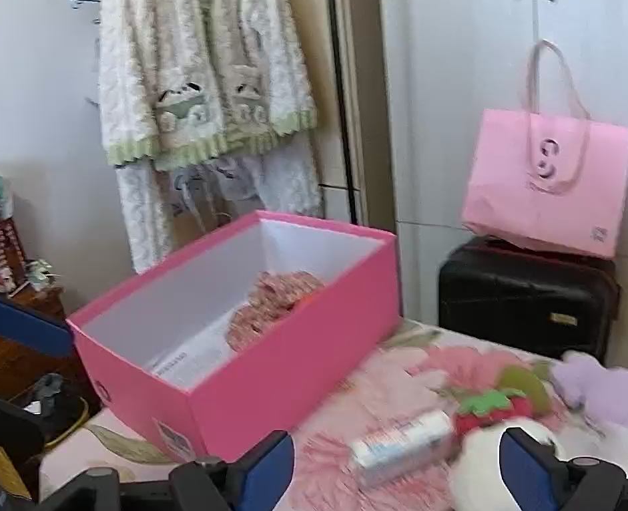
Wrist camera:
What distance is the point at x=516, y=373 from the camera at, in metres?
Its depth is about 0.398 metres.
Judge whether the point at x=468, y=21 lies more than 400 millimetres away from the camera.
yes
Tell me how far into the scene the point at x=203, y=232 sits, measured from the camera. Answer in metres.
That's 1.767 metres.
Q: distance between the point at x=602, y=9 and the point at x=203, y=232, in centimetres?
That's roughly 142.7 centimetres.
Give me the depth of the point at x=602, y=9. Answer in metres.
Around 0.770 metres.
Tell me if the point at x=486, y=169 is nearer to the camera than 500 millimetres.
no
